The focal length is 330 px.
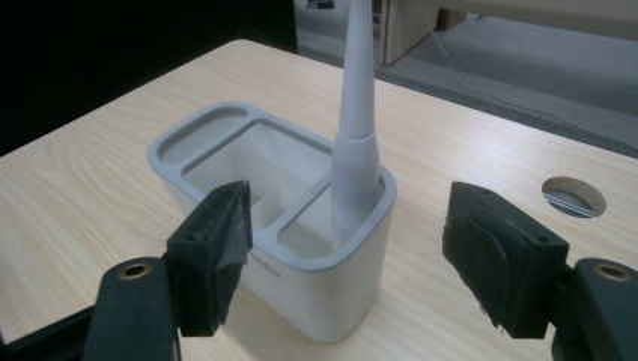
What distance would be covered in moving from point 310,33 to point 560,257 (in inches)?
82.63

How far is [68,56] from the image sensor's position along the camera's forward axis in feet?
2.71

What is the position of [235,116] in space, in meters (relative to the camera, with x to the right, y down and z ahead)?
(-0.059, -0.045, 0.232)

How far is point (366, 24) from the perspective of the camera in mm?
116

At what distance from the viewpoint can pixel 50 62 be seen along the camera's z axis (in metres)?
0.80

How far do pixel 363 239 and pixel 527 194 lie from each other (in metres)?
0.23

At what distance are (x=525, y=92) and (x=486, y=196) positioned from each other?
1.66 metres

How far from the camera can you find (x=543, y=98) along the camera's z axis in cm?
140.1

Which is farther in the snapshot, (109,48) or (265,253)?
(109,48)

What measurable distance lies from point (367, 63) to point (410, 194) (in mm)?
207

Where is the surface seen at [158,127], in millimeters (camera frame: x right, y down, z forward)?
(-201, -67, 410)

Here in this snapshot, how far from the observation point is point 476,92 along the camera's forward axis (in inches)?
57.68

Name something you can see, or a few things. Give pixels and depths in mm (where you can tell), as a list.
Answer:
- handle [357, 128]: 134 mm
- caddy [301, 248]

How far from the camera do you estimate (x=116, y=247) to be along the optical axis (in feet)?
0.95

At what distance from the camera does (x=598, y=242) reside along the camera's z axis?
0.26 metres

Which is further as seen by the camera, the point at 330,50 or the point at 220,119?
the point at 330,50

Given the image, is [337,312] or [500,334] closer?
[337,312]

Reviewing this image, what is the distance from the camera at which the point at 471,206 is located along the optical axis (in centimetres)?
8.6
